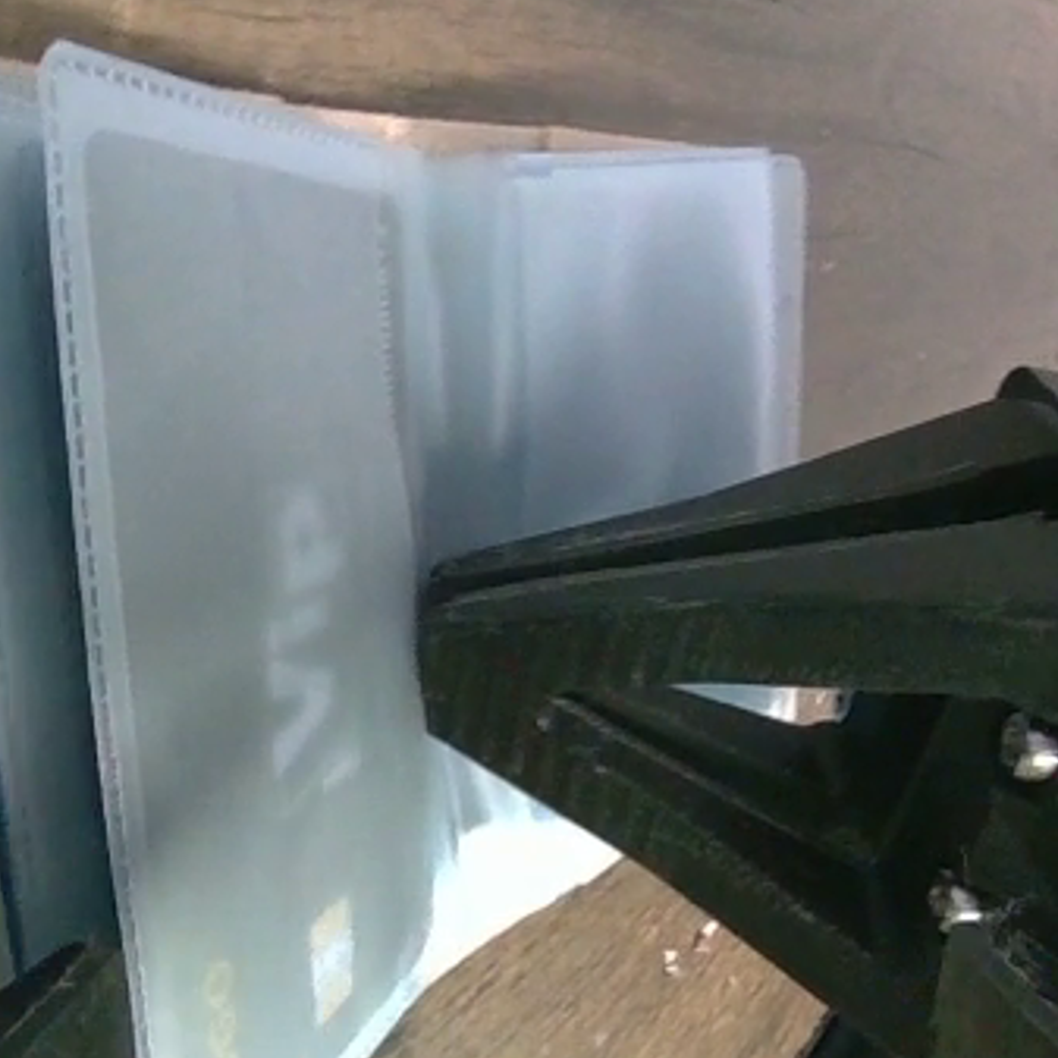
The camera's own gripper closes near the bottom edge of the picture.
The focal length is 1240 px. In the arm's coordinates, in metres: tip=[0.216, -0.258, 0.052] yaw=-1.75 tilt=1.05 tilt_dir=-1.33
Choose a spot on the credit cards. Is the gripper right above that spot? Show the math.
Credit cards: at (259, 711)
Where the gripper would land: (260, 935)
Gap right in the image ~ 0.000 m
Gap up in the image ~ 0.020 m
Image right, in the arm's axes = (cos(yaw), sin(yaw)) = (cos(-1.75), sin(-1.75)) = (-0.178, -0.984)
Image up, in the arm's axes = (-sin(yaw), cos(yaw)) = (0.984, -0.178)
Move = gap right * image right + gap up * image up = 0.000 * (-0.178, -0.984) + 0.020 * (0.984, -0.178) = (0.020, -0.004) m
New position = tip + move = (0.216, -0.258) + (0.020, -0.004) = (0.236, -0.262) m
Distance to move = sqrt(0.020**2 + (-0.004)**2) = 0.02040 m
Lined up (within 0.02 m)? 0.02040 >= 0.02, so no
